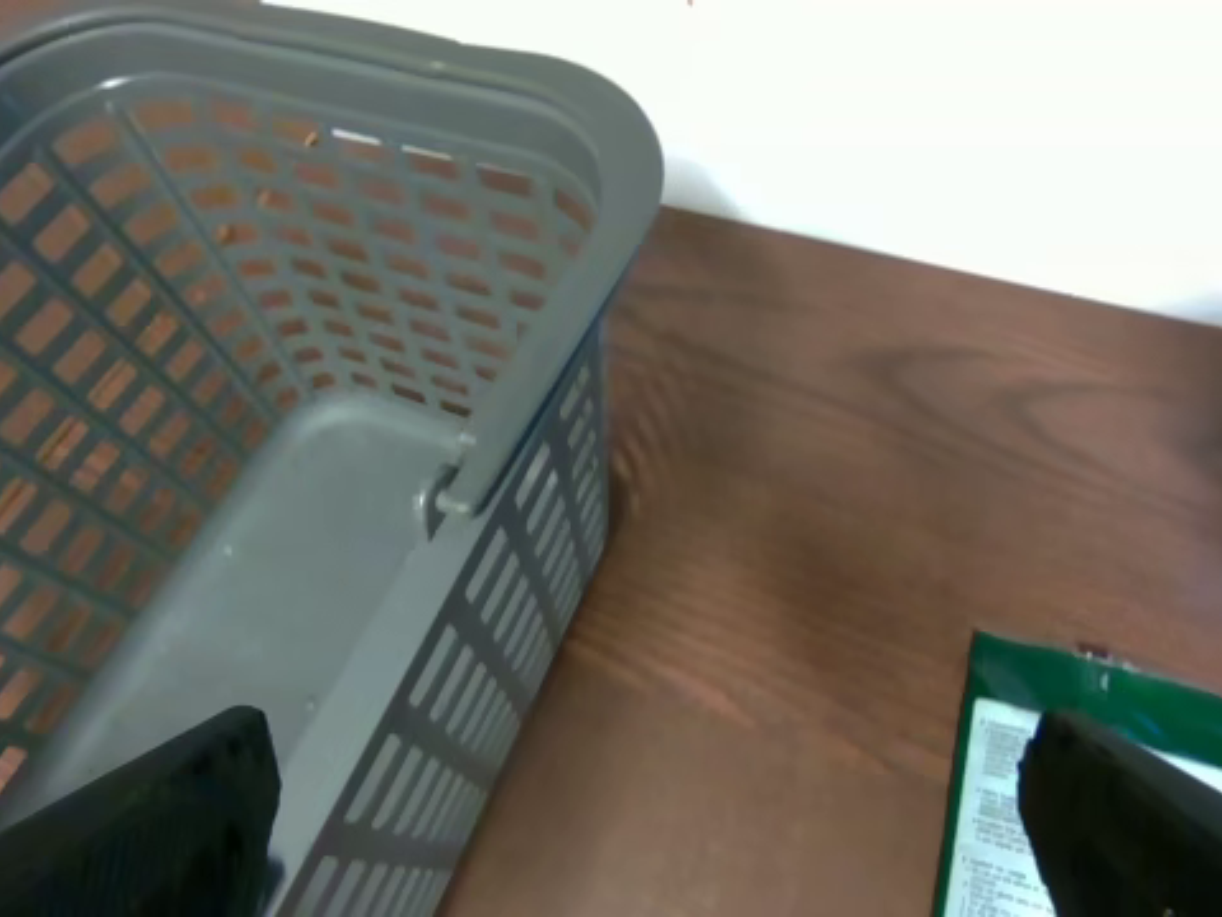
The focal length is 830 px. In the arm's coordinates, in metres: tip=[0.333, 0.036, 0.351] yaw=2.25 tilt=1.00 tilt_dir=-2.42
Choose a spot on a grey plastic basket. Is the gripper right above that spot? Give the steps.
Grey plastic basket: pixel (462, 304)
Spot straight below the gripper: (683, 909)
Error right in the picture: about -0.105 m
Error up in the picture: about 0.261 m
Picture right, in the arm's axes = (cos(yaw), sin(yaw)) = (cos(2.25), sin(2.25)) = (-0.628, 0.778)
Picture up, in the arm's axes = (-sin(yaw), cos(yaw)) = (-0.778, -0.628)
Move = error right * picture right + error up * picture up = -0.105 * (-0.628, 0.778) + 0.261 * (-0.778, -0.628) = (-0.137, -0.246) m
New position = tip + move = (0.333, 0.036) + (-0.137, -0.246) = (0.196, -0.210) m
Length of the move = sqrt((-0.137)^2 + (-0.246)^2) = 0.282 m
Lined up (within 0.02 m)? 0.282 >= 0.02, so no
